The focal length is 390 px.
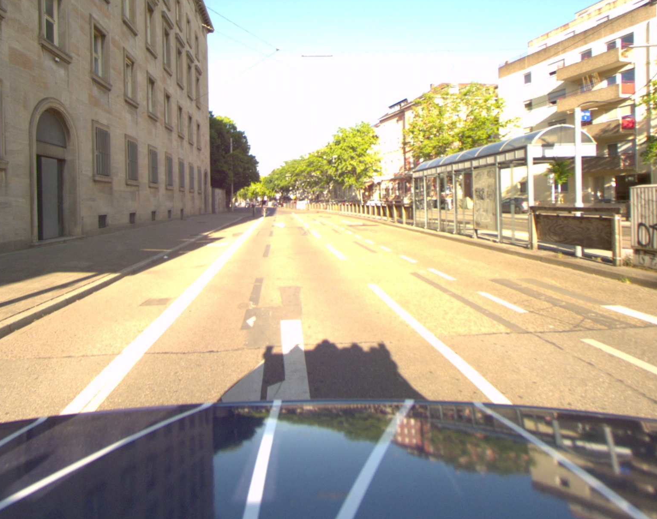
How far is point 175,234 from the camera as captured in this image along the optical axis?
17.6 m

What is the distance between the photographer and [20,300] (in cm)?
601

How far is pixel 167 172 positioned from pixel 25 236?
14.6m

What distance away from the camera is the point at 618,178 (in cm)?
3733

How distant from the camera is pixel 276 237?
16.9m

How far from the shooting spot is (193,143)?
31.0 metres

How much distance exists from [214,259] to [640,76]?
1440 inches

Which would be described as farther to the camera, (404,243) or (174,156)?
(174,156)

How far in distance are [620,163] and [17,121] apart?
38624 millimetres

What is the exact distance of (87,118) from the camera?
527 inches

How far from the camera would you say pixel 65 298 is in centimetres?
638

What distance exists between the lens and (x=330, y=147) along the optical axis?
65.3 metres

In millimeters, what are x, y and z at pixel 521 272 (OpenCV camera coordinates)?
(3906, 205, 8831)

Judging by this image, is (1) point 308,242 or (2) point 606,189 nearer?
(1) point 308,242

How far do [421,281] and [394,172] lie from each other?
200 ft

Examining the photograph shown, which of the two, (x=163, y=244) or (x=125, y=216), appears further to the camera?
(x=125, y=216)

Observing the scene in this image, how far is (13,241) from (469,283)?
37.7 ft

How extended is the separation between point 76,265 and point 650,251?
38.4 feet

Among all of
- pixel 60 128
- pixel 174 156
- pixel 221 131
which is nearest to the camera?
pixel 60 128

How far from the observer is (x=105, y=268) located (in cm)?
892

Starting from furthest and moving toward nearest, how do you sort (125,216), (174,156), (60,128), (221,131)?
(221,131) → (174,156) → (125,216) → (60,128)

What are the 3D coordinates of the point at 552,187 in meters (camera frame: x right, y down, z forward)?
(20.92, -7.07, 39.84)

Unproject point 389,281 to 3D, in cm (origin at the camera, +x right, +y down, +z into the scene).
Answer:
(111, 39, 801)
